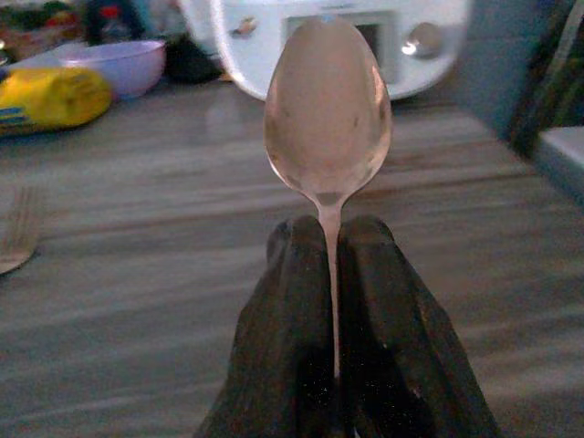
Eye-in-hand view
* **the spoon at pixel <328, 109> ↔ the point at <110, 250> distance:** 7 in
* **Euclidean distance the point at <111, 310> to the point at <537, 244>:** 9 in
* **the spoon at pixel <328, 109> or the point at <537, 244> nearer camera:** the spoon at pixel <328, 109>
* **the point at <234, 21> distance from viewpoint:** 16 in
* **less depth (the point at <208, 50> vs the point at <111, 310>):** the point at <111, 310>
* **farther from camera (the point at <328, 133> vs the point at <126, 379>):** the point at <126, 379>
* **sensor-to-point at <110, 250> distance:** 9 in
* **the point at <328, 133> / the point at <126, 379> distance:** 5 in
